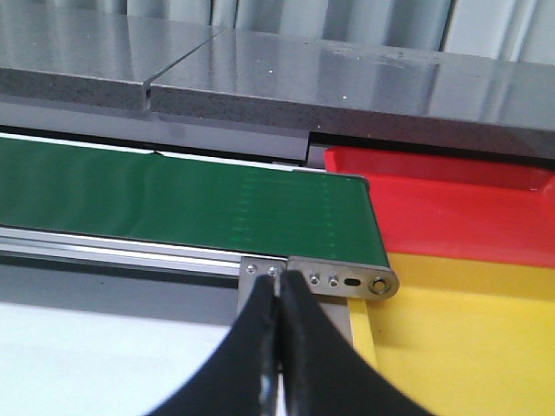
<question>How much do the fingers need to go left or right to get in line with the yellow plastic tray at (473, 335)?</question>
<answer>Roughly 15.4 cm to the right.</answer>
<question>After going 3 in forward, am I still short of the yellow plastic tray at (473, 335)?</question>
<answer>yes</answer>
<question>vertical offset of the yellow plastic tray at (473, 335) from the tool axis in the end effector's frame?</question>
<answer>Go 17.0 cm down.</answer>
